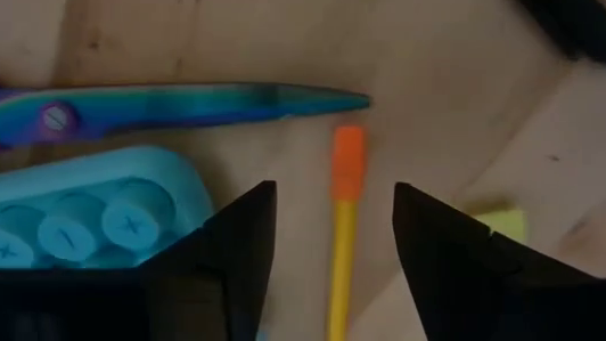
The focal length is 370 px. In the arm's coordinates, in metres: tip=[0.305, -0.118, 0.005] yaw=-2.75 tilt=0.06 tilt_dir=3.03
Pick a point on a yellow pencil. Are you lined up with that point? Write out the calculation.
Yellow pencil: at (342, 229)
Spot straight below the gripper: (335, 181)
Error right in the picture ≈ 0.003 m
Error up in the picture ≈ -0.021 m
Picture right, in the arm's axes = (cos(yaw), sin(yaw)) = (cos(-2.75), sin(-2.75)) = (-0.924, -0.382)
Picture up, in the arm's axes = (-sin(yaw), cos(yaw)) = (0.382, -0.924)
Move = error right × picture right + error up × picture up = 0.003 × (-0.924, -0.382) + (-0.021) × (0.382, -0.924) = (-0.011, 0.018) m
Goal = tip + move = (0.305, -0.118) + (-0.011, 0.018) = (0.294, -0.100) m
Length of the move = √((-0.011)² + 0.018²) = 0.021 m
Lined up (within 0.02 m)? 0.021 ≥ 0.02, so no
